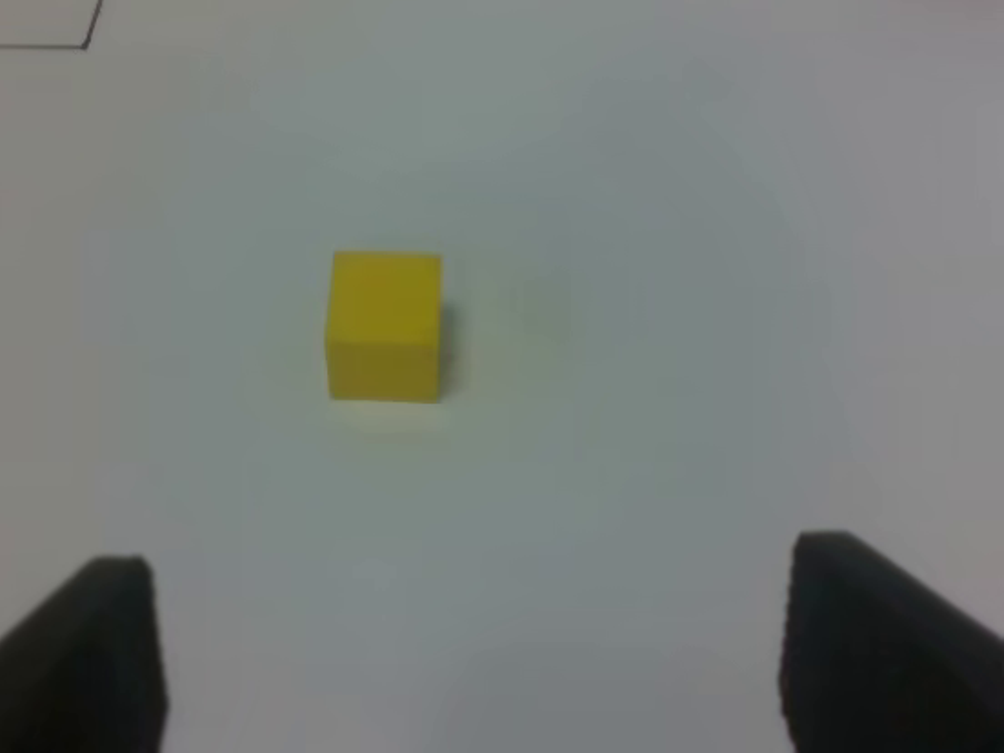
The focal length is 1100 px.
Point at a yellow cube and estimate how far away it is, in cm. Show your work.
Pixel: (388, 293)
Edge pixels: (381, 398), (384, 253)
Apparent span = √((384 − 381)² + (398 − 253)²) = 145 px
Actual span ≈ 5.3 cm
Distance from the camera = focal length × actual span ÷ apparent span = 1100 × 5.3 ÷ 145 = 40.2 cm
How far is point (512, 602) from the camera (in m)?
0.360
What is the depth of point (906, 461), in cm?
39.5
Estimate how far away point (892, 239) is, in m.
0.460
